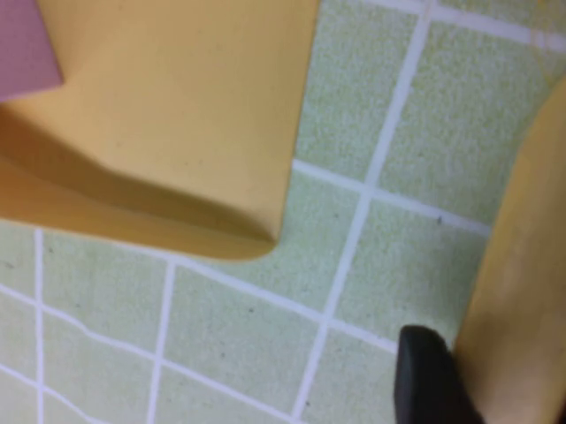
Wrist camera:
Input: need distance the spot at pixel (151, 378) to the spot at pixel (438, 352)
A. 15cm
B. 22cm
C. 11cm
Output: C.
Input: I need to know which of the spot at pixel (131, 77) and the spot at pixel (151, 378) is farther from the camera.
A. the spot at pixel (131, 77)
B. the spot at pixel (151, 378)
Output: B.
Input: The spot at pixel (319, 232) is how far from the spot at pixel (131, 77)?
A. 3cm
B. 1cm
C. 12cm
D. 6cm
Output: D.
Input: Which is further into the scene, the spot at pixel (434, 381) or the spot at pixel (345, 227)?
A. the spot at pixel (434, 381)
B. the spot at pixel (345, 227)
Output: B.
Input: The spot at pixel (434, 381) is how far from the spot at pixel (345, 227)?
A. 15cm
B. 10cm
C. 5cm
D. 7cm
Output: C.
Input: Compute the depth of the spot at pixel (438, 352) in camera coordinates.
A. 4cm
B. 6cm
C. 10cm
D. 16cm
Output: C.
